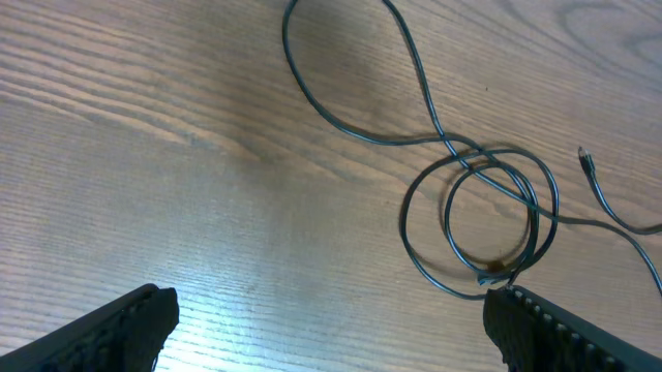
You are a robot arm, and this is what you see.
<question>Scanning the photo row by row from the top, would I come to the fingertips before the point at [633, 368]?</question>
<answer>yes</answer>
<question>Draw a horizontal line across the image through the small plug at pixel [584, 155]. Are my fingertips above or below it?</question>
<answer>below</answer>
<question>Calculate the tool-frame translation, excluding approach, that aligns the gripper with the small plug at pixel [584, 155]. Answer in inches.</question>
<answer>right 11.3, then down 2.5</answer>
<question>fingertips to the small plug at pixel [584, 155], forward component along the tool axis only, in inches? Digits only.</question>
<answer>11.3</answer>
